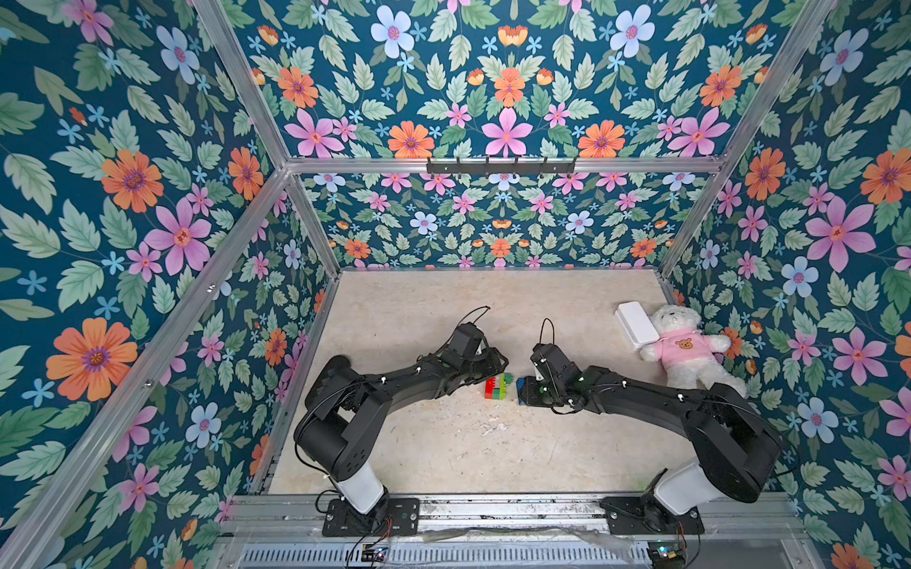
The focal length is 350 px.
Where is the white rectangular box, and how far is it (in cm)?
(636, 325), 102.5 cm
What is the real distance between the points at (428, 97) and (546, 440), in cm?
87.9
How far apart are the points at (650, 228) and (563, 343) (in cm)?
48.8
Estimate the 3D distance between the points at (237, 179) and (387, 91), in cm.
40.2
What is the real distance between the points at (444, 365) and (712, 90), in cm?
88.9
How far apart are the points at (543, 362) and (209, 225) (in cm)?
74.5
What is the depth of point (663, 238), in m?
1.162
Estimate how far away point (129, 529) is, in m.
0.558
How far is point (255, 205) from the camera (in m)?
0.827
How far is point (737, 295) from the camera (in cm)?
93.0
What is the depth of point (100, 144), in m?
0.516
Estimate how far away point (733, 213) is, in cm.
94.7
